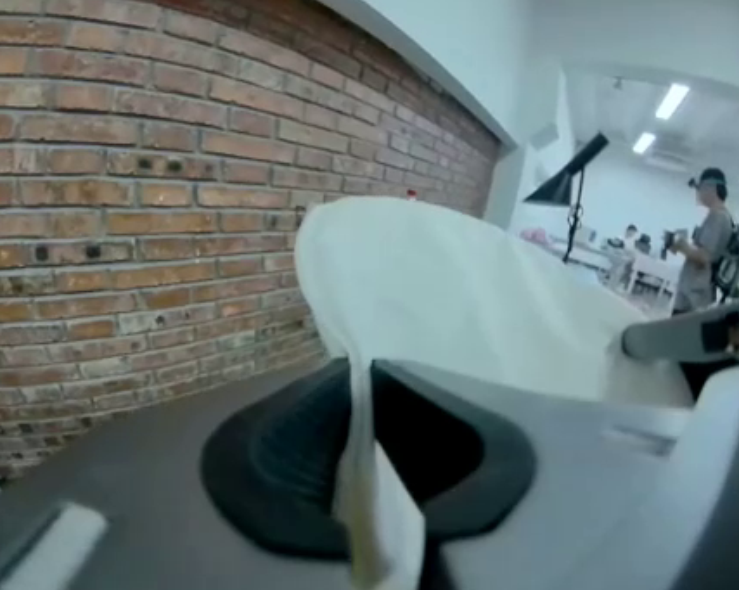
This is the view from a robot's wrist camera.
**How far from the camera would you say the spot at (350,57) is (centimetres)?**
53.4 cm

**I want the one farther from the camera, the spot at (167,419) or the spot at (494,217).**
the spot at (494,217)

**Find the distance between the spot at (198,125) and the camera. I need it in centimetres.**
38.9 cm

